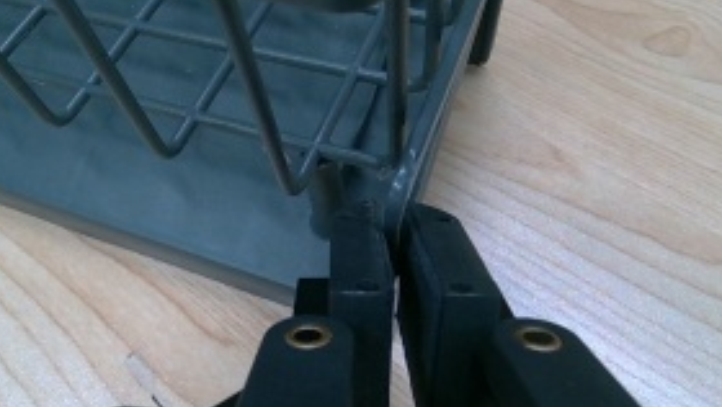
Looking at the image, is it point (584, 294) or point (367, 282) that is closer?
point (367, 282)

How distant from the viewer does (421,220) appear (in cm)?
9.8

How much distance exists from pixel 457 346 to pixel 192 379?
7.9 cm

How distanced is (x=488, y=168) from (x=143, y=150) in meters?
0.095

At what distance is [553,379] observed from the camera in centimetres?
6.3

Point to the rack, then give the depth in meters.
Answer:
(122,168), 0.149 meters

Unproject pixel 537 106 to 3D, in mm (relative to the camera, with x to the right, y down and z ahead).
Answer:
(52, -28, 168)

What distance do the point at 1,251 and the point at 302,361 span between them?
0.419 feet

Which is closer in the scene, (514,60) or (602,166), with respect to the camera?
(602,166)

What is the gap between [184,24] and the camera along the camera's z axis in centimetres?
17.2

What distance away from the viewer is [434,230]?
0.095m

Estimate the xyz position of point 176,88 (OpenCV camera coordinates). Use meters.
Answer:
(-0.053, -0.033, 0.162)

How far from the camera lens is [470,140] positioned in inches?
6.41

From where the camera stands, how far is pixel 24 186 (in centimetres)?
14.8

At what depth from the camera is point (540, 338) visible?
0.237ft

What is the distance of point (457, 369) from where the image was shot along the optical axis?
0.254 ft

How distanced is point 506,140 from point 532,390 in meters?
0.111

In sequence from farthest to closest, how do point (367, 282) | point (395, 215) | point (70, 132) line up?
point (70, 132) > point (395, 215) > point (367, 282)
